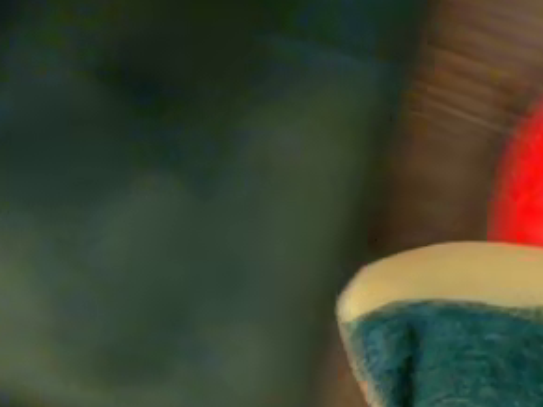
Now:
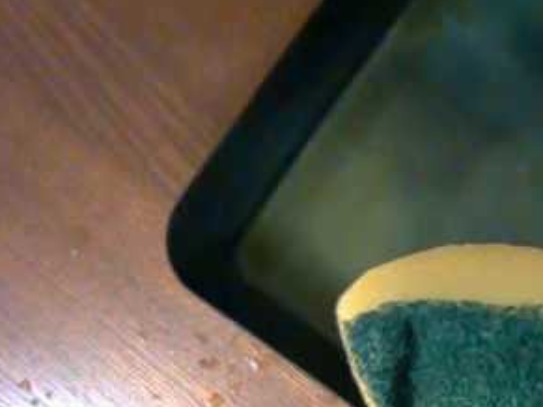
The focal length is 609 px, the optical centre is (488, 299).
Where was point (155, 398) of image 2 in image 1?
out of view
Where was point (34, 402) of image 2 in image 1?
out of view
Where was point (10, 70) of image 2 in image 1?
out of view
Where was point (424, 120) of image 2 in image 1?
[28, 193]
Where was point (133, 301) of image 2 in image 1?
out of view
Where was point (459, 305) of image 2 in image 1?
moved
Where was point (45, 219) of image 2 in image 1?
out of view
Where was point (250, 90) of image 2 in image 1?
out of view
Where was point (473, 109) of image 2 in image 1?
[75, 164]
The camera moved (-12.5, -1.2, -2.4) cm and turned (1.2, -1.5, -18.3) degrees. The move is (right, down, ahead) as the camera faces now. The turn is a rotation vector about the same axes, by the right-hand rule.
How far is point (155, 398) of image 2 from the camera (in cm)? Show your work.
Same point in image 1: out of view, so can't triangulate
Depth ≈ 25.8 cm
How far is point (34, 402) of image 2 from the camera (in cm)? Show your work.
Same point in image 1: out of view, so can't triangulate
Depth ≈ 26.1 cm
